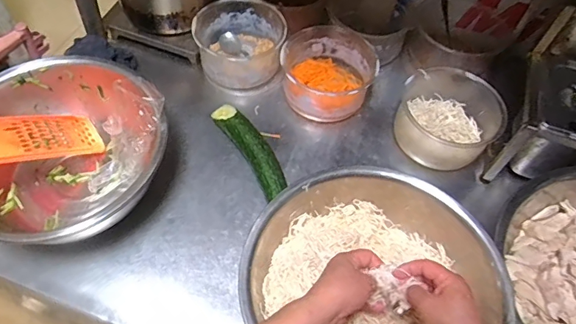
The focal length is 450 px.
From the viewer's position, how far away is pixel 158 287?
671mm

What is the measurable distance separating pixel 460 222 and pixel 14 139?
2.233ft

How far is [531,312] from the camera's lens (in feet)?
2.190

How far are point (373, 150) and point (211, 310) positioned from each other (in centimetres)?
40.3

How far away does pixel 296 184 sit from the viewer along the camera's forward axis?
2.134 feet

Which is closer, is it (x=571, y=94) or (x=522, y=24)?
(x=571, y=94)

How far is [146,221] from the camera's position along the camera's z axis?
0.725m

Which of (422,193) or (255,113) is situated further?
(255,113)

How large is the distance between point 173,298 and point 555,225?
60.1 centimetres

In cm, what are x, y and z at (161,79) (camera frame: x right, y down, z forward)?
(-27.9, -18.1, 97.9)

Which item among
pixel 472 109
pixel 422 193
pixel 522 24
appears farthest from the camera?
pixel 522 24

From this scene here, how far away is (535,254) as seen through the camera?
0.691 m

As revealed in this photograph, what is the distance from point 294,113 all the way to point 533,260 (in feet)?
1.529

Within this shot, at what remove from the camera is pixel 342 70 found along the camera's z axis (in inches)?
36.63

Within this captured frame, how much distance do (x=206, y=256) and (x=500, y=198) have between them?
1.751ft

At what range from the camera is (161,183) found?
2.446ft

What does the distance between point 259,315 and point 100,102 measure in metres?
0.481

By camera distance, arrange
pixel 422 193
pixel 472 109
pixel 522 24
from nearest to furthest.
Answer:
pixel 422 193
pixel 472 109
pixel 522 24

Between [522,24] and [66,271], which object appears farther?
[522,24]

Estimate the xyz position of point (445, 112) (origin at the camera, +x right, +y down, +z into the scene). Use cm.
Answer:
(30.1, -9.4, 87.4)

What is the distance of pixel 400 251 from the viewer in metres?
0.683

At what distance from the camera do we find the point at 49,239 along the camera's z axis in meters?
0.618

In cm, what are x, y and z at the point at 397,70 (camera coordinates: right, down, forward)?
(22.6, -18.9, 94.2)
